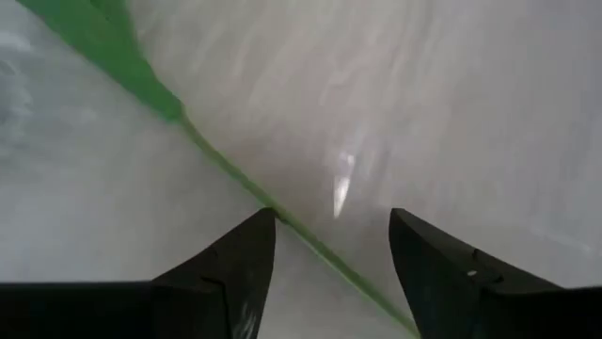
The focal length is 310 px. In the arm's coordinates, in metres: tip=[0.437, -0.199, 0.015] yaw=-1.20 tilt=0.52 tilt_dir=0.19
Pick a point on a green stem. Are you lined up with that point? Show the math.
Green stem: at (227, 169)
Going straight down, the gripper lands at: (324, 221)
Gap right in the picture ≈ -0.041 m
Gap up in the picture ≈ 0.021 m
Picture right, in the arm's axes = (cos(yaw), sin(yaw)) = (cos(-1.20), sin(-1.20)) = (0.362, -0.932)
Picture up, in the arm's axes = (-sin(yaw), cos(yaw)) = (0.932, 0.362)
Move = gap right × picture right + gap up × picture up = -0.041 × (0.362, -0.932) + 0.021 × (0.932, 0.362) = (0.005, 0.046) m
Goal = tip + move = (0.437, -0.199) + (0.005, 0.046) = (0.442, -0.153) m
Distance to move = √(0.005² + 0.046²) = 0.046 m
Lined up (within 0.02 m)? 0.046 ≥ 0.02, so no
